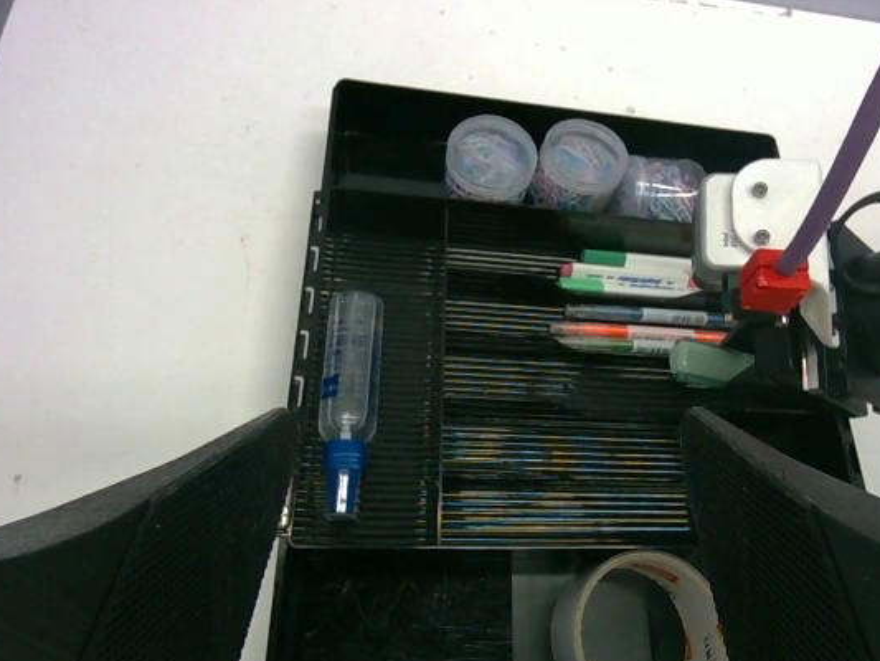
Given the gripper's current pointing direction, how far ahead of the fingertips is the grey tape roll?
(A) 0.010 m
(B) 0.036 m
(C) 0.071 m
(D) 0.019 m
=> (B)
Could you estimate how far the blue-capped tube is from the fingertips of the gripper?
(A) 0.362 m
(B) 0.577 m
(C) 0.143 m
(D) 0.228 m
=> (D)
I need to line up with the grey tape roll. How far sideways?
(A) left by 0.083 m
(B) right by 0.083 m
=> (B)
